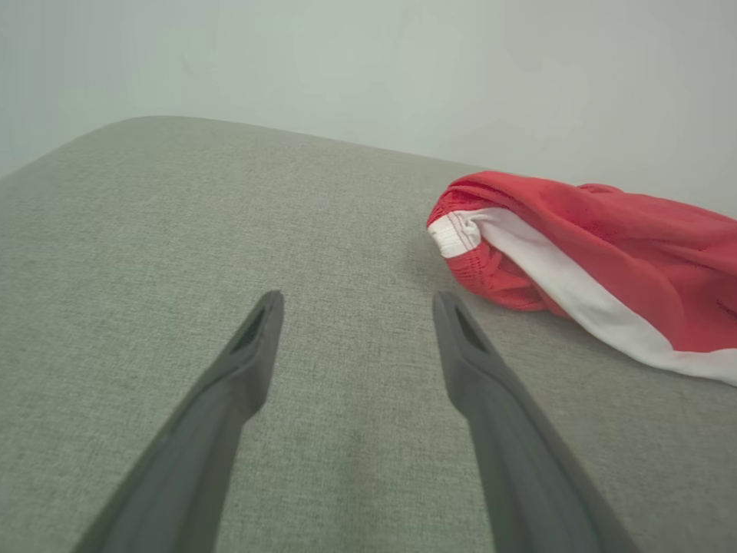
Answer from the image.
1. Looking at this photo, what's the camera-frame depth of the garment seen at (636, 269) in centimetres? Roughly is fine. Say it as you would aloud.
Twenty-one centimetres.
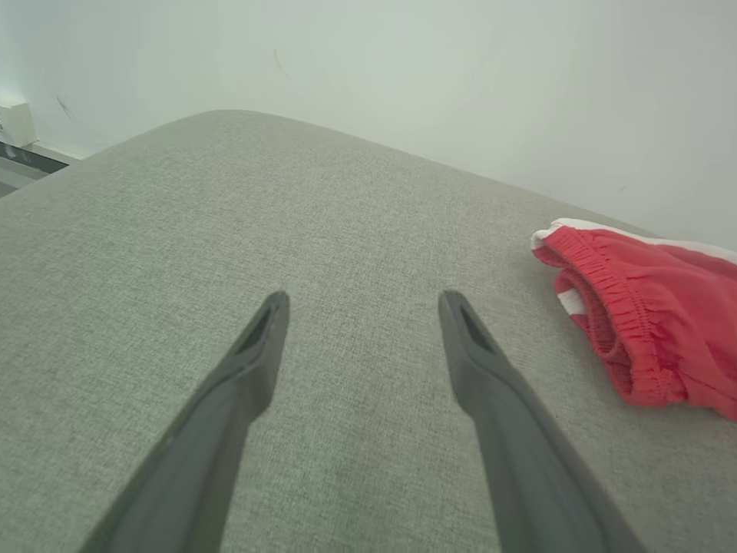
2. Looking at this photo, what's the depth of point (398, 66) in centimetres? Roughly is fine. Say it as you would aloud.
Fifty-five centimetres.
